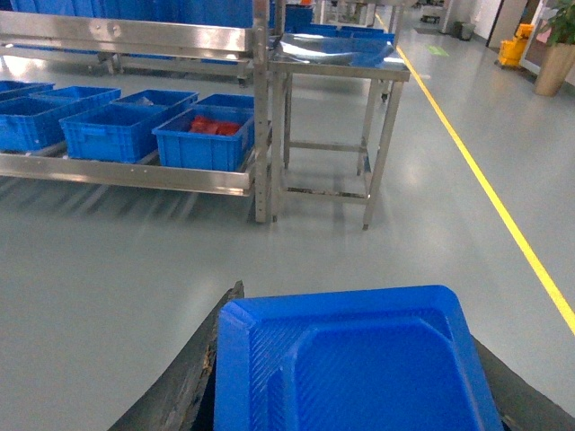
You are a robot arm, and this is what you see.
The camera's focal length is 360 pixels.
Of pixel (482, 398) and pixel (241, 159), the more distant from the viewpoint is pixel (241, 159).
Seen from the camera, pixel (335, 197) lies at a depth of 1.74 meters.
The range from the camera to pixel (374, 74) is 1.37 meters.
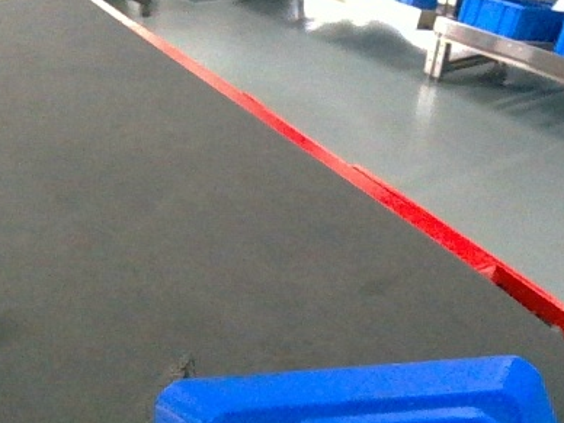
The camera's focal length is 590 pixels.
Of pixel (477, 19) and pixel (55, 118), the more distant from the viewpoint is pixel (477, 19).
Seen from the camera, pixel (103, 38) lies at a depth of 1.10 meters.
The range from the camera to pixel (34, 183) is 0.65 meters.
